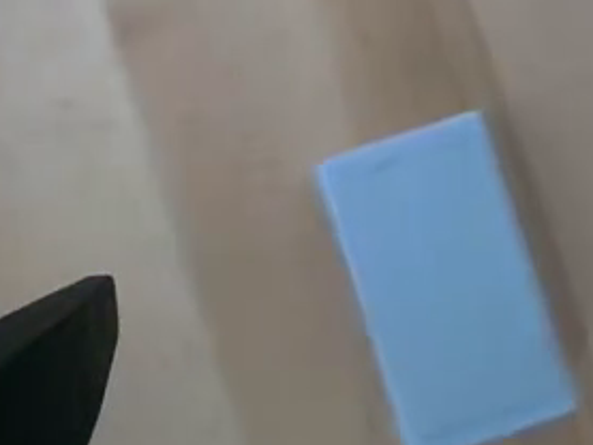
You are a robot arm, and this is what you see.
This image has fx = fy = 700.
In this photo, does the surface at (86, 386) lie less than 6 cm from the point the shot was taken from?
No.
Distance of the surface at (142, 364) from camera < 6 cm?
No.
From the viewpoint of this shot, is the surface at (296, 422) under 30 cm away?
Yes.
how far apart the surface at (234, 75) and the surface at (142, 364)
Approx. 6.1 cm.
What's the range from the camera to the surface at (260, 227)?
Approx. 14.2 cm.
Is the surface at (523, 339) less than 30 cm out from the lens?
Yes.
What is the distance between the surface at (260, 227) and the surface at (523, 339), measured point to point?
Approx. 5.5 cm.
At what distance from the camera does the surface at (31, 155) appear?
Approx. 13.9 cm.
